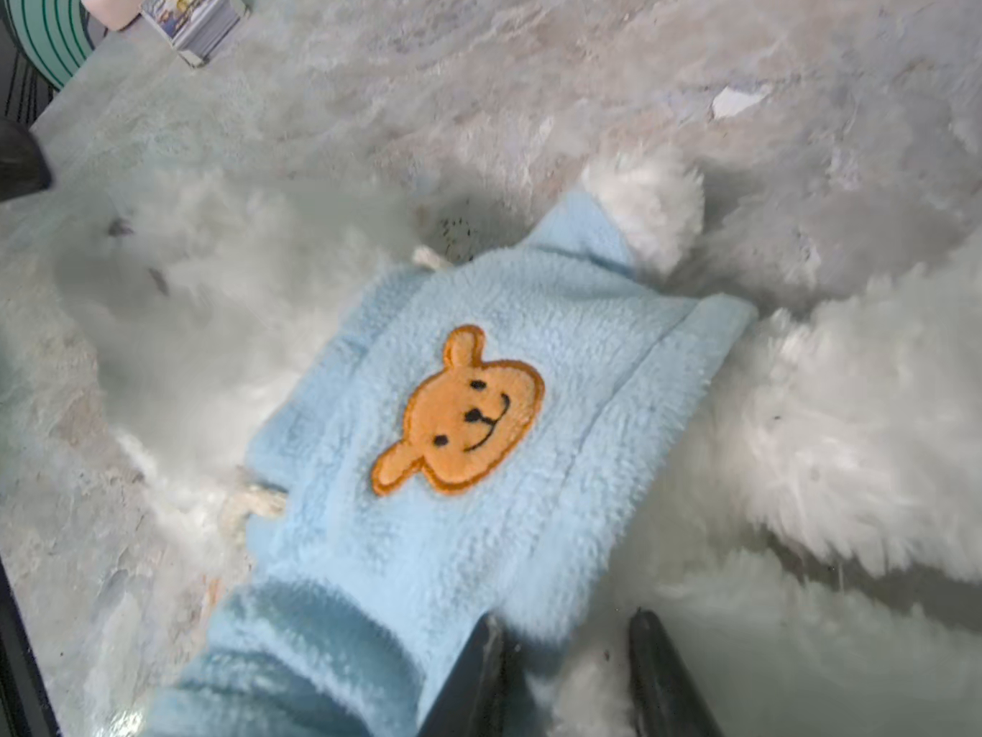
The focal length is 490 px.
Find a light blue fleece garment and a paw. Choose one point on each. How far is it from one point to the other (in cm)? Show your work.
Light blue fleece garment: at (293, 713), depth ≈ 9.4 cm
Paw: at (643, 185), depth ≈ 14.8 cm
Difference across the image ≈ 13.7 cm
Depth difference = 14.8 - 9.4 = 5.4 cm
Straight-line distance = √(difference across the image² + depth difference²) = √(13.7² + 5.4²) = 14.7 cm
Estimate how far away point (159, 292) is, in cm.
12.8
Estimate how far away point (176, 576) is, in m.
0.231
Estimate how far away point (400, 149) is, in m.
0.270
